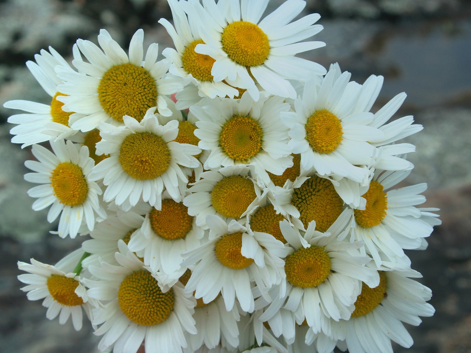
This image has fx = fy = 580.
More than 3 inches wide: is that true of the daisy flower seen at (116, 82)?
no

Jaw opening for the yellow disc floret seen at (127, 92)? Use a full sentence.
Width-wise, the yellow disc floret seen at (127, 92) comes in at 0.8 inches.

how far away is the yellow disc floret seen at (127, 92) from the daisy flower seen at (116, 82)
Use a full sentence.
The estimated distance from the yellow disc floret seen at (127, 92) to the daisy flower seen at (116, 82) is 0.2 inches.

Please report the distance between the lens and the yellow disc floret seen at (127, 92). Use a full sentence.
Seen from the camera, the yellow disc floret seen at (127, 92) lies at a depth of 7.9 inches.

